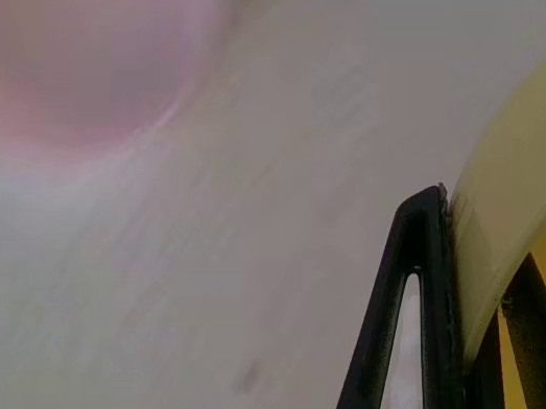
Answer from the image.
range to the spot at 226,69 = 30.3 cm
range to the pink bowl at 34,37 = 29.7 cm
range to the spot at 416,56 = 30.1 cm
range to the spot at 468,102 = 30.0 cm
